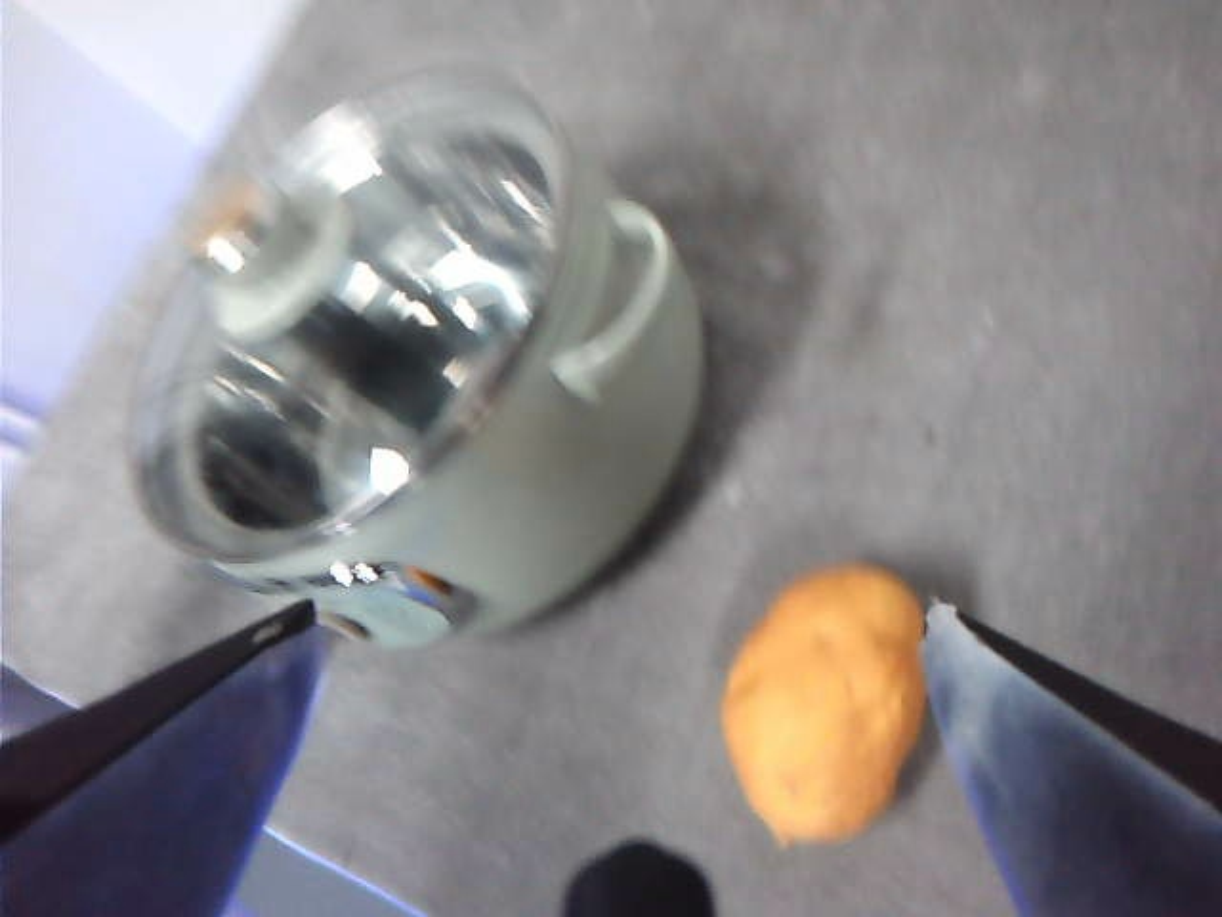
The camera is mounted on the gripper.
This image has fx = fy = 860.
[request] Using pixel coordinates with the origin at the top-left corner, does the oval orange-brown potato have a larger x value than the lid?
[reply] yes
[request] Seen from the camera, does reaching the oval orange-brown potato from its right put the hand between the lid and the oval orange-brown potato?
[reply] no
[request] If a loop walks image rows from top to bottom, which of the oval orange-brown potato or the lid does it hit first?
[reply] the lid
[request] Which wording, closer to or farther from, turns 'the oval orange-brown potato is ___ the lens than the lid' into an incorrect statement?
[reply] farther from
